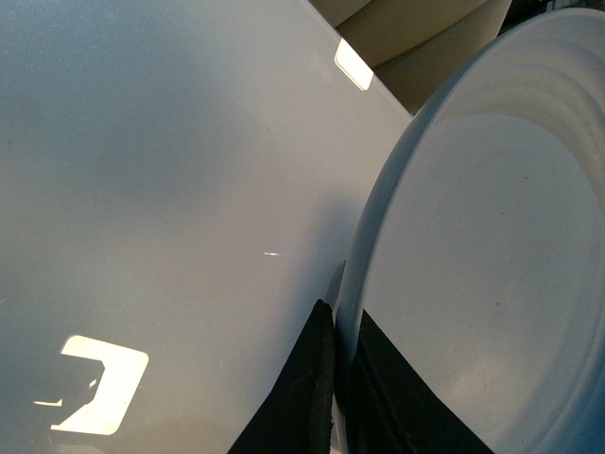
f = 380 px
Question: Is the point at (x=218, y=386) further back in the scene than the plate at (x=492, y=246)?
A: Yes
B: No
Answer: A

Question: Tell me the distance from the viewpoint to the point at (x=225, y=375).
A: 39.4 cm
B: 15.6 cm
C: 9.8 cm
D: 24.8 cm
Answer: A

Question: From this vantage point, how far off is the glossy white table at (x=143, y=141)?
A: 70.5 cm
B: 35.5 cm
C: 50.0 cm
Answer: B

